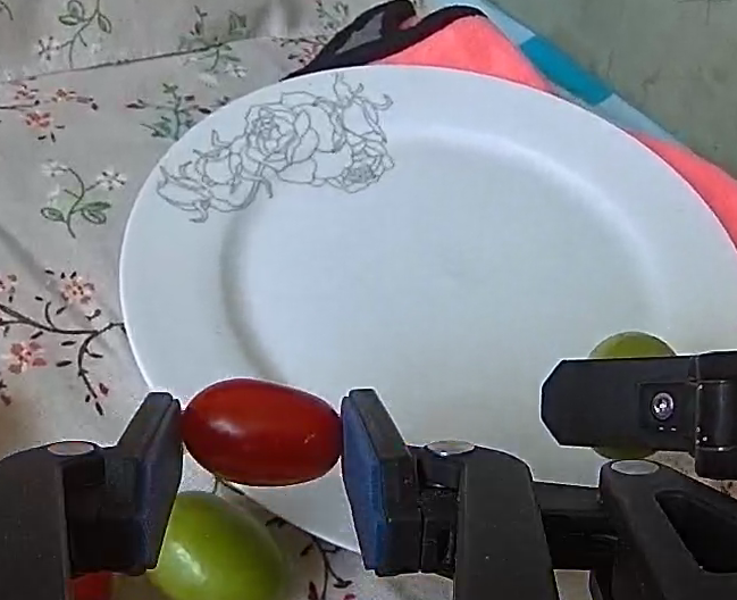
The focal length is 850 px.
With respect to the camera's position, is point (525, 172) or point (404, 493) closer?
point (404, 493)

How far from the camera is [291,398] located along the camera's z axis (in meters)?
0.148

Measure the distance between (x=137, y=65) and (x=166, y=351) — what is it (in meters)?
0.167

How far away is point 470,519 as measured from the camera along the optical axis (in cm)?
9.0

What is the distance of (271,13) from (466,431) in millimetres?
238

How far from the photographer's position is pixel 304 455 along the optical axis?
0.476ft

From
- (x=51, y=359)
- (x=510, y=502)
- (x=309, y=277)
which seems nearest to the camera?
(x=510, y=502)

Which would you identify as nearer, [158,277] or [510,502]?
[510,502]

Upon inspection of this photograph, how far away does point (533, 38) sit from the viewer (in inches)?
17.51

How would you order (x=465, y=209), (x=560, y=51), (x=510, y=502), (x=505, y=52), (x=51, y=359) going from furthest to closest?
(x=560, y=51), (x=505, y=52), (x=465, y=209), (x=51, y=359), (x=510, y=502)

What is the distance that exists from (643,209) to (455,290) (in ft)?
0.268

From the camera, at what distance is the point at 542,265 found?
281 mm

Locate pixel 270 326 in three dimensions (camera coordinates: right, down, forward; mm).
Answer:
(-28, 8, 248)

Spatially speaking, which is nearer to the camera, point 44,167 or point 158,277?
point 158,277

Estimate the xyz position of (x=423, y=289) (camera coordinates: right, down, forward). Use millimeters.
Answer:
(17, -3, 267)

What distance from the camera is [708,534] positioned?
0.090m

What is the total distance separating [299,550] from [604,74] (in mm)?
329

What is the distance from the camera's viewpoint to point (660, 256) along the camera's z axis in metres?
0.283

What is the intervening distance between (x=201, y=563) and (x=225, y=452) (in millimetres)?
46

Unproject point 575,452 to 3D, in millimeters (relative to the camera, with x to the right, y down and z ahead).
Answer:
(58, 43, 230)

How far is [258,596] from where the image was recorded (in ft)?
0.584

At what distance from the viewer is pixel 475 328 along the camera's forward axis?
26.0 centimetres

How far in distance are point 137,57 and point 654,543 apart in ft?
1.038
